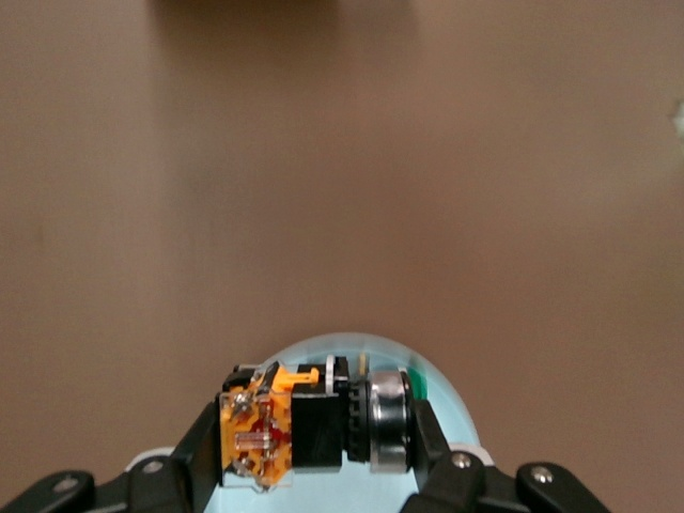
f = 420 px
Where along the depth axis is the surface at x=395, y=418, counting from the camera (meters)? Leave out the unit.
Answer:
0.135
Quick check: how far is the surface at x=633, y=358 from the surface at x=55, y=181 (meters)? Leave out the unit.
Answer:
0.481
i need the depth for the surface at x=231, y=156
Measure in meters. Leave out the unit.
Answer:
0.331
